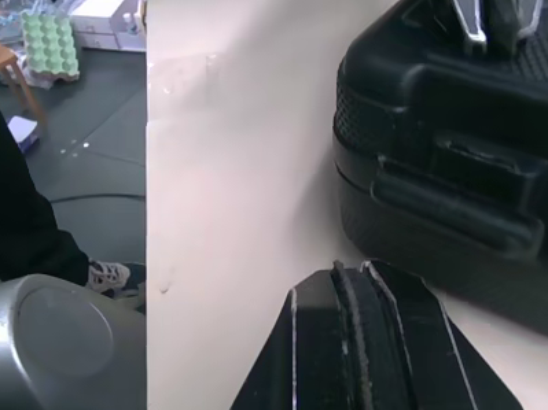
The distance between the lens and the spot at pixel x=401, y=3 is 111 millimeters.
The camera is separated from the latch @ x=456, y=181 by 99 millimeters.
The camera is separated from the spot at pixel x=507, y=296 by 103 millimeters.
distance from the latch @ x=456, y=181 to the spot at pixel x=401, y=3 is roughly 39 millimeters
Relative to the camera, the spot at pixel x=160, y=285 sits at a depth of 130 millimeters.
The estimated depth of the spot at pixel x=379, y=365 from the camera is 61 millimeters.
